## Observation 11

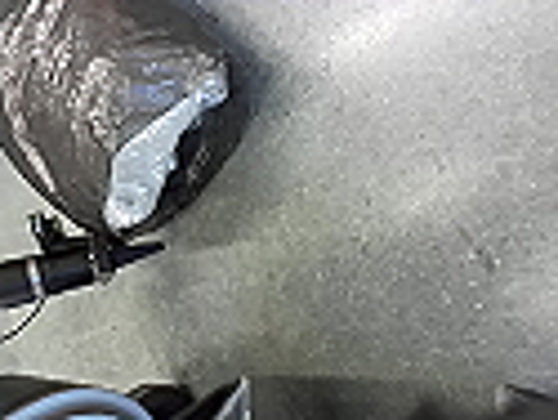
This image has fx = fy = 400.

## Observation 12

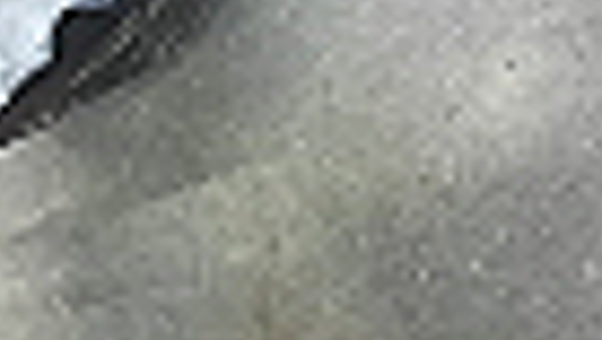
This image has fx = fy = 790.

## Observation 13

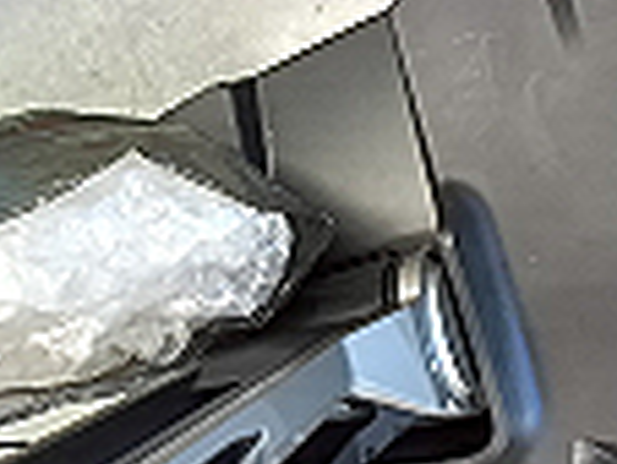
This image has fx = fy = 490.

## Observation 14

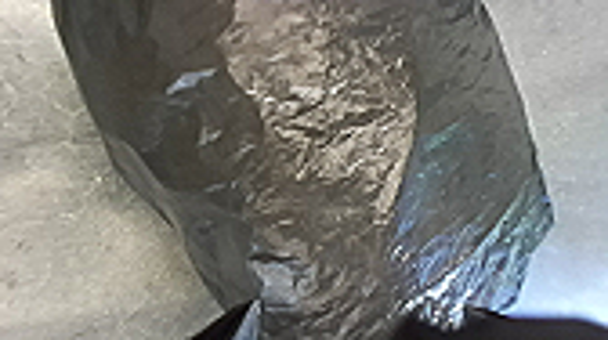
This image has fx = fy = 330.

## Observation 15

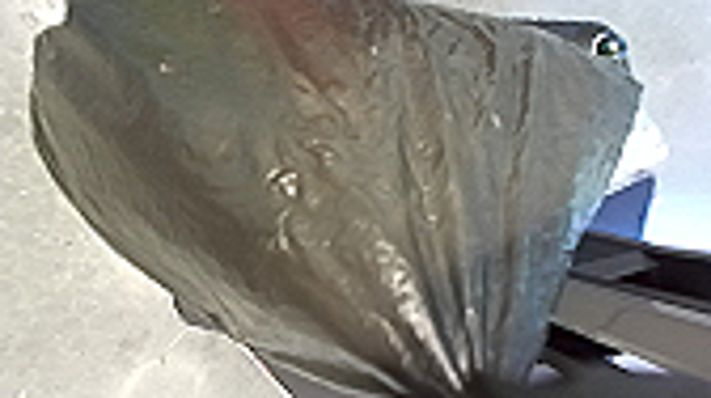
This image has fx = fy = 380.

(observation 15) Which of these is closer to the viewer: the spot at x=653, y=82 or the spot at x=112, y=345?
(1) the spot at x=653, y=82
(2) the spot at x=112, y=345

(2)

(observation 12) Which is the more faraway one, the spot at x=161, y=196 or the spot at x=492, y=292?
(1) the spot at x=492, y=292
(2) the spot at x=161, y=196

(2)

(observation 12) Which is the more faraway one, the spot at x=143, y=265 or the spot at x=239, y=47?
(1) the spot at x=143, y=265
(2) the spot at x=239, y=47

(1)

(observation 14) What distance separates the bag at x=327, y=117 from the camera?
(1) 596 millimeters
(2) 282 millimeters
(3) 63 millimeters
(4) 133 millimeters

(4)

